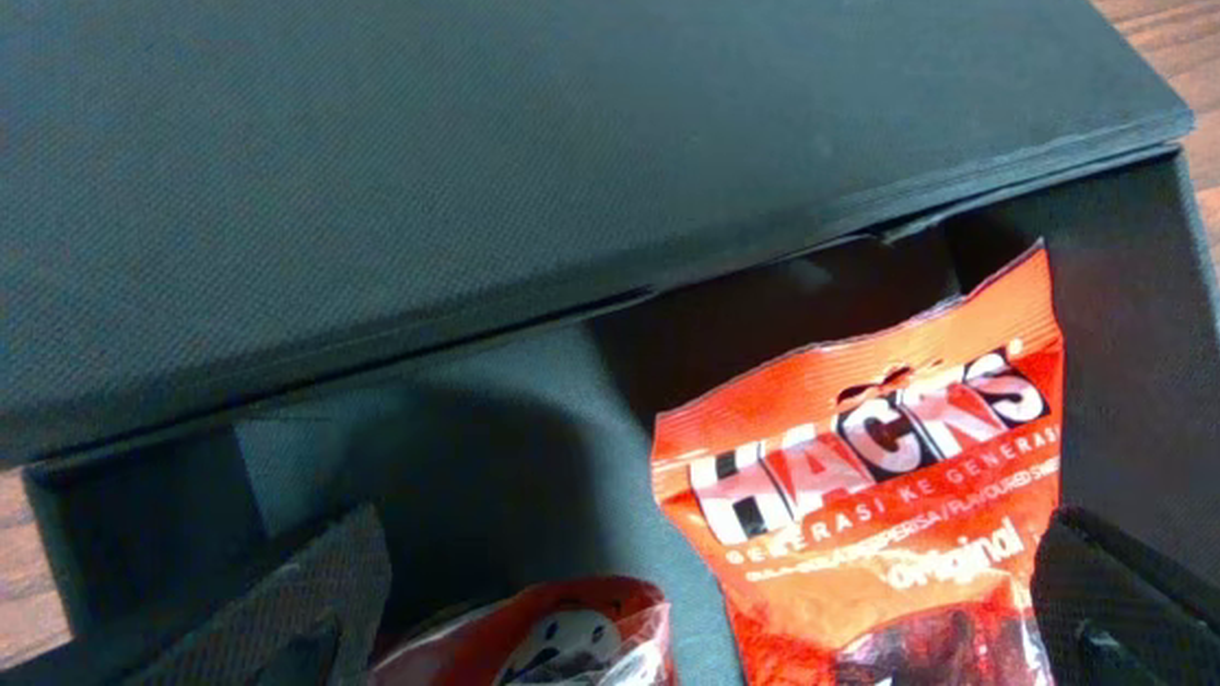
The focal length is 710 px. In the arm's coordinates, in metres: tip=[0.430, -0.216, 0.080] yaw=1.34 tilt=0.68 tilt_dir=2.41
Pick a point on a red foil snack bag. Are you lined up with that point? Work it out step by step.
Red foil snack bag: at (858, 468)
Where the gripper would land if it went straight down: (575, 469)
Error right in the image ≈ 0.054 m
Error up in the image ≈ 0.003 m
Image right, in the arm's axes = (cos(yaw), sin(yaw)) = (cos(1.34), sin(1.34)) = (0.229, 0.973)
Image up, in the arm's axes = (-sin(yaw), cos(yaw)) = (-0.973, 0.229)
Move = error right × image right + error up × image up = 0.054 × (0.229, 0.973) + 0.003 × (-0.973, 0.229) = (0.009, 0.053) m
New position = tip + move = (0.430, -0.216) + (0.009, 0.053) = (0.439, -0.163) m
Distance to move = √(0.009² + 0.053²) = 0.054 m
Lined up (within 0.02 m)? 0.054 ≥ 0.02, so no
